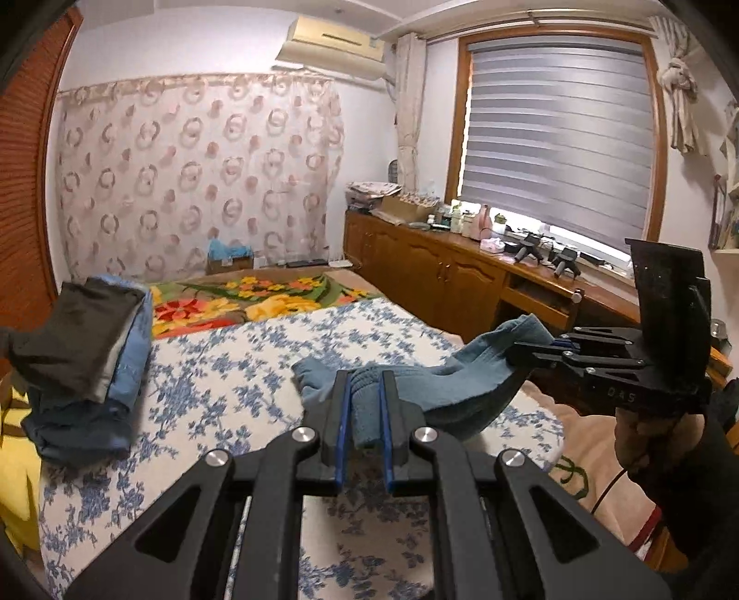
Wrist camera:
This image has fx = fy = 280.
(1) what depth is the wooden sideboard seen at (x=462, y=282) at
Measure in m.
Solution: 1.50 metres
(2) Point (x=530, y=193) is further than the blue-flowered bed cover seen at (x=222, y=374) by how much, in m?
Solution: 1.12 metres
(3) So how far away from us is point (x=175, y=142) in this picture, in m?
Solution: 1.34 metres
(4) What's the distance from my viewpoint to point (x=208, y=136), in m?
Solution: 1.46 metres
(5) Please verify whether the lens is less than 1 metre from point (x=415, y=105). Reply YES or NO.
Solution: NO
